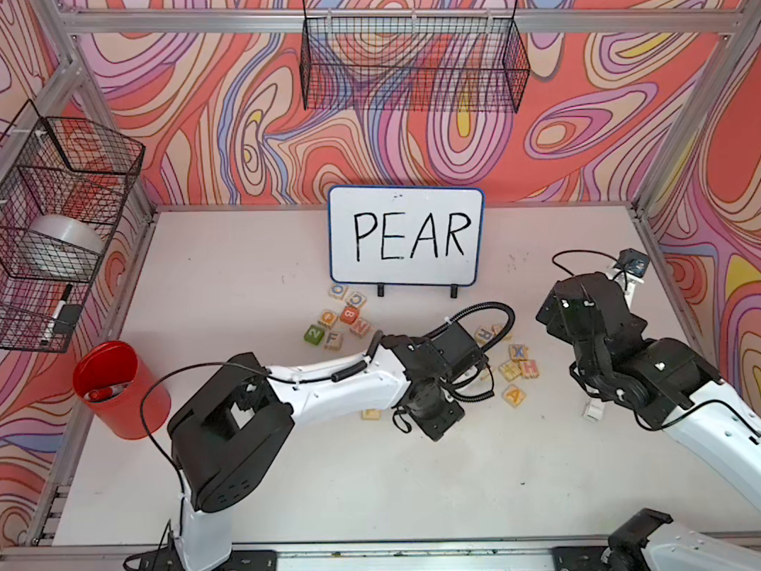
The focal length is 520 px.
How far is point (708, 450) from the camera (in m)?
0.48
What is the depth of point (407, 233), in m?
1.01
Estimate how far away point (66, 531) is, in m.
0.81
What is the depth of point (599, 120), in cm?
110.2
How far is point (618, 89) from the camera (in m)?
1.05
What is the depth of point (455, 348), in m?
0.69
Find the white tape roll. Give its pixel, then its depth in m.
(57, 245), 0.712 m
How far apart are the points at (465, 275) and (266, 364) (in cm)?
61.9
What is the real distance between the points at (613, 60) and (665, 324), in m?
0.53
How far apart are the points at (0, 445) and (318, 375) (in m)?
0.59
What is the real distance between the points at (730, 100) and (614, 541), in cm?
81.0
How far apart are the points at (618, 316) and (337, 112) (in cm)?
72.7
